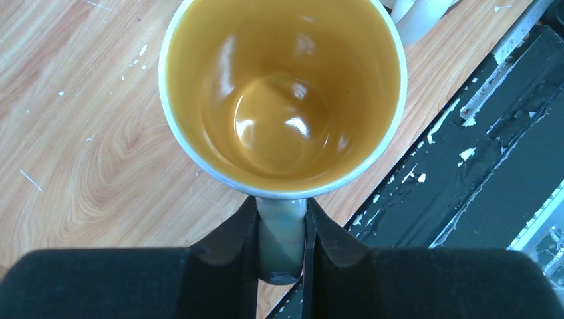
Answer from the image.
I'm checking: the point at (294, 142) further than 2 inches from the camera?
[A] Yes
[B] No
A
Which is farther out, the point at (348, 119) or the point at (427, 100)?
[A] the point at (348, 119)
[B] the point at (427, 100)
B
how much deeper in the frame is the point at (398, 14) than the point at (210, 154)
[A] 3.1 inches
[B] 1.7 inches
[C] 1.0 inches
[D] 0.5 inches
A
